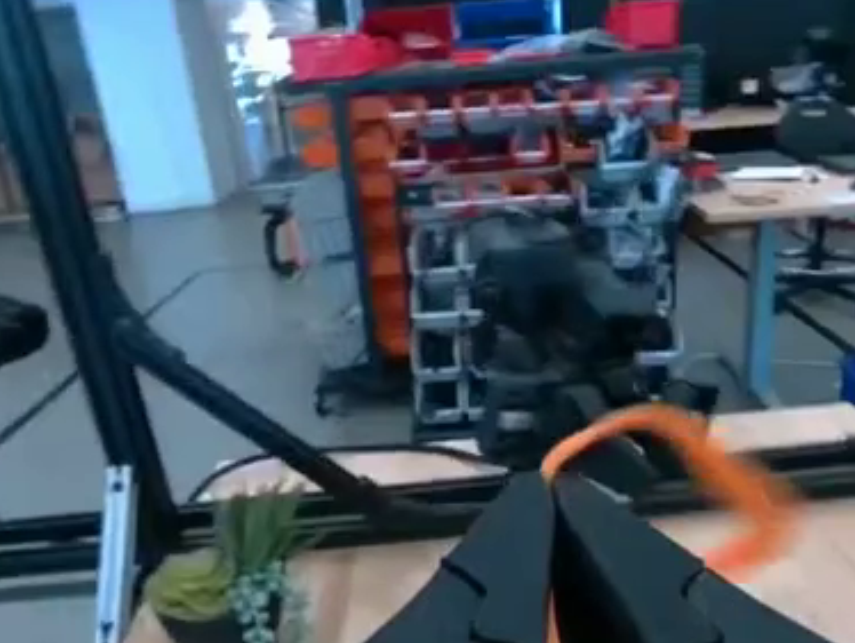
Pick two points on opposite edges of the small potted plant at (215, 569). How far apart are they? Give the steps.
Real span ~ 9.4 cm
Opposite edges: (156, 569), (286, 569)
Span in the image = 286 - 156 = 130 px
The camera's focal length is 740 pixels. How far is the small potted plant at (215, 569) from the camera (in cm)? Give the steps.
Depth = focal length * real span / span in the image = 740 * 9.4 / 130 = 53.5 cm
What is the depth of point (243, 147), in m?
5.083
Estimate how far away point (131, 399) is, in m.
0.614
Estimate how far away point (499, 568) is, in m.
0.074
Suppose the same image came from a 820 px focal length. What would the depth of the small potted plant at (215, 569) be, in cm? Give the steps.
Depth = focal length * real span / span in the image = 820 * 9.4 / 130 = 59.3 cm
